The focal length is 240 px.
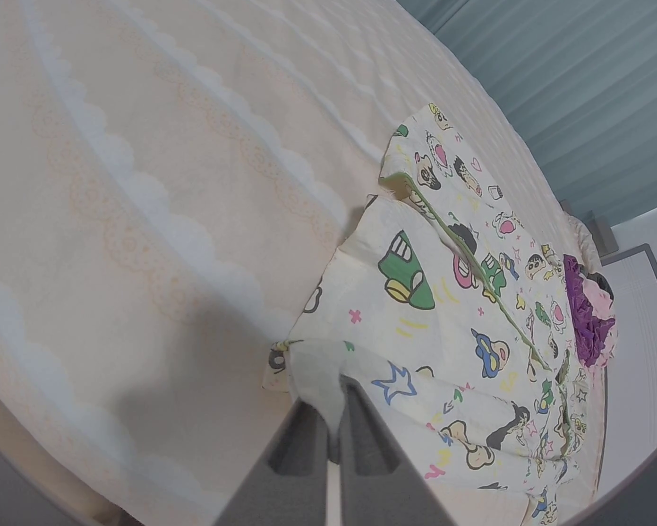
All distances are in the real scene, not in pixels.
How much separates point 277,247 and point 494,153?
54.5cm

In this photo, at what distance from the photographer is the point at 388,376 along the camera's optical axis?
0.11 meters

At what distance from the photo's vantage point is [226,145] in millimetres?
120

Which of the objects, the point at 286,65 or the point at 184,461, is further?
the point at 286,65

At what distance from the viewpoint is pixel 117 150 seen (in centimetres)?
8.7

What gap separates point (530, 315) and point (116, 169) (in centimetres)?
39.7

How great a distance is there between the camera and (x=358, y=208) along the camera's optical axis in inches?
6.16

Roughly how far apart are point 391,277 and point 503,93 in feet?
5.24

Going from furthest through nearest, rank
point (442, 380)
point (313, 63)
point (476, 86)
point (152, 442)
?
point (476, 86)
point (313, 63)
point (442, 380)
point (152, 442)

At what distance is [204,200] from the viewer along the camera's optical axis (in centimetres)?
10.5

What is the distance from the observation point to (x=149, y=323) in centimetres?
7.9

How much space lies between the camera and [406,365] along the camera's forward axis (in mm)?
122

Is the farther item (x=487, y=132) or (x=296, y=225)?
(x=487, y=132)

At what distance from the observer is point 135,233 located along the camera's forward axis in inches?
3.32

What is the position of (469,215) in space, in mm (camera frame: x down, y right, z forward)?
(-48, 145, 228)

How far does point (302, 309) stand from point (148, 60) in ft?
0.60

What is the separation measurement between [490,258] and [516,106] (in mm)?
1483

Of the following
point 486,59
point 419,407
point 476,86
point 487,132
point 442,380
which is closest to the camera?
point 419,407

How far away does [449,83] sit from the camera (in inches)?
18.33

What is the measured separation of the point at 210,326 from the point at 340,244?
80 millimetres

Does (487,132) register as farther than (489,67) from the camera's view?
No

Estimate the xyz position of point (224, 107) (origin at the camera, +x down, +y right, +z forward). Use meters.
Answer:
(-0.093, -0.064, 0.126)

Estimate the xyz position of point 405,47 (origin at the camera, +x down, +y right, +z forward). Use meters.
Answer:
(-0.459, 0.164, 0.397)
